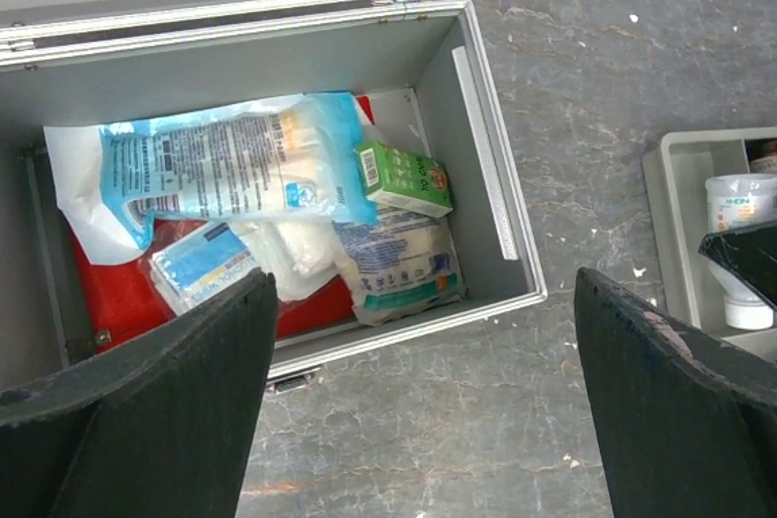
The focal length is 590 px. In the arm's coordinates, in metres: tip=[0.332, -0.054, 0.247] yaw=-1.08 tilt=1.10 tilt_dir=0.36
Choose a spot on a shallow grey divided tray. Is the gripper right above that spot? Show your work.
Shallow grey divided tray: pixel (693, 156)
Spot straight below the gripper: (338, 312)
Error right in the picture ≈ 0.274 m
Error up in the picture ≈ 0.121 m
Picture right, in the arm's axes = (cos(yaw), sin(yaw)) = (cos(-1.08), sin(-1.08)) = (0.471, -0.882)
Picture up, in the arm's axes = (-sin(yaw), cos(yaw)) = (0.882, 0.471)
Move = error right · picture right + error up · picture up = 0.274 · (0.471, -0.882) + 0.121 · (0.882, 0.471) = (0.236, -0.185) m
New position = tip + move = (0.332, -0.054) + (0.236, -0.185) = (0.568, -0.239) m
Distance to move = √(0.236² + (-0.185)²) = 0.300 m
Lined up (within 0.02 m)? 0.300 ≥ 0.02, so no
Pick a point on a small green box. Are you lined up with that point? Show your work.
Small green box: pixel (403, 176)
Spot straight below the gripper: (338, 312)
Error right in the picture ≈ 0.033 m
Error up in the picture ≈ 0.078 m
Picture right, in the arm's axes = (cos(yaw), sin(yaw)) = (cos(-1.08), sin(-1.08)) = (0.471, -0.882)
Picture up, in the arm's axes = (-sin(yaw), cos(yaw)) = (0.882, 0.471)
Move = error right · picture right + error up · picture up = 0.033 · (0.471, -0.882) + 0.078 · (0.882, 0.471) = (0.084, 0.008) m
New position = tip + move = (0.332, -0.054) + (0.084, 0.008) = (0.416, -0.046) m
Distance to move = √(0.084² + 0.008²) = 0.084 m
Lined up (within 0.02 m)? 0.084 ≥ 0.02, so no
